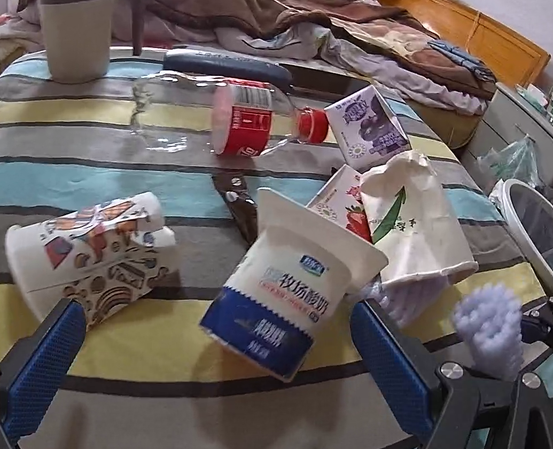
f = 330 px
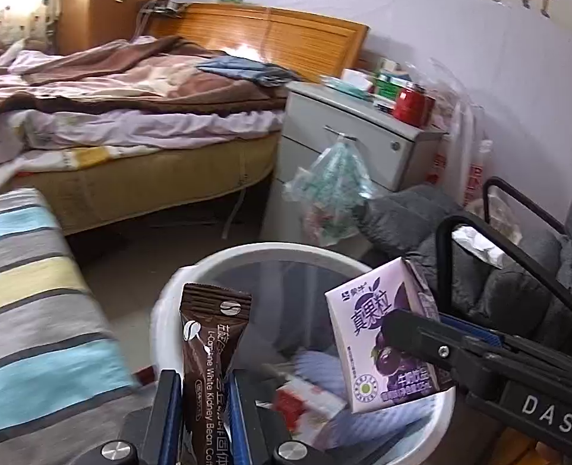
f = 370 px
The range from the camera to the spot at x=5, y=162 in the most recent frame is 608 millimeters.
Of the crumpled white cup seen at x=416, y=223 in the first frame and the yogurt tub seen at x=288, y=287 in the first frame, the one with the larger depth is the crumpled white cup.
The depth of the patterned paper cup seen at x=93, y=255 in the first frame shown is 125 millimeters.
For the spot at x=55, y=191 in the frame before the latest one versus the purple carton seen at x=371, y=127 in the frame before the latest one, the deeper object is the purple carton seen at x=371, y=127 in the frame before the latest one.
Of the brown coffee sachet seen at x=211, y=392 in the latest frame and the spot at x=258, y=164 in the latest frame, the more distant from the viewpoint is the spot at x=258, y=164 in the latest frame.
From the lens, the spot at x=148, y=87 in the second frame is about 1172 millimeters away.
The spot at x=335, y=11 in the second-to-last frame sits 1478 millimeters from the camera.
